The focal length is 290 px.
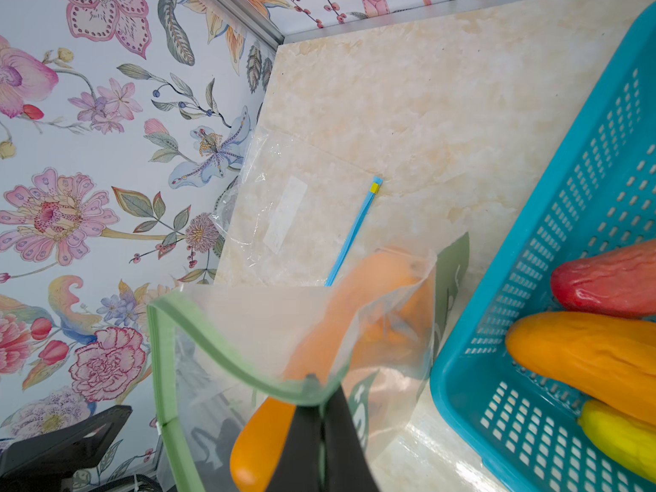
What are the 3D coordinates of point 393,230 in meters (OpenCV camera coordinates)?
(0.093, -0.022, 0.405)

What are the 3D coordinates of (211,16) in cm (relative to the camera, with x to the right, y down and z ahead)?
(-22.9, -42.0, 54.0)

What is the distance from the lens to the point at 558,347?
0.239 metres

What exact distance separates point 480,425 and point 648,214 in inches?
9.11

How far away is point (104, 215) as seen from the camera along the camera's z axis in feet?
1.709

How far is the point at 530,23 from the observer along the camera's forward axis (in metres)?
0.324

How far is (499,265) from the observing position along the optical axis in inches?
9.18

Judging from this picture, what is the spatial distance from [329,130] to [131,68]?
1.164ft

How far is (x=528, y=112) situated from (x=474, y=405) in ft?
0.974

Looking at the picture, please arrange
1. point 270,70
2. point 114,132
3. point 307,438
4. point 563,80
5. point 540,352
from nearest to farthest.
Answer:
point 307,438 → point 540,352 → point 563,80 → point 114,132 → point 270,70

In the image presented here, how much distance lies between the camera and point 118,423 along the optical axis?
0.242 meters

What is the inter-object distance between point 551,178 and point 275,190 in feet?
1.469

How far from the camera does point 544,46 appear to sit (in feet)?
1.029

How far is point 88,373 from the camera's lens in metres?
0.583

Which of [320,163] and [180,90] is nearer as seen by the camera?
[320,163]

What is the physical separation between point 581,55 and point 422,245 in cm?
25.1

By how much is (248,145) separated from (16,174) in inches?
15.83

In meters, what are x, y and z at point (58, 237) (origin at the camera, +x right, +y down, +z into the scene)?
(-0.459, -0.014, 0.484)

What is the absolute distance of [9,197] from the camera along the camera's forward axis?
1.400 ft

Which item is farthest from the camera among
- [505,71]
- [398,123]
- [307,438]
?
[398,123]

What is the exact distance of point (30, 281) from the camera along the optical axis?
47.6 cm

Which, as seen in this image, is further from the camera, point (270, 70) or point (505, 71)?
point (270, 70)

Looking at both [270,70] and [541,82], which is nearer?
[541,82]
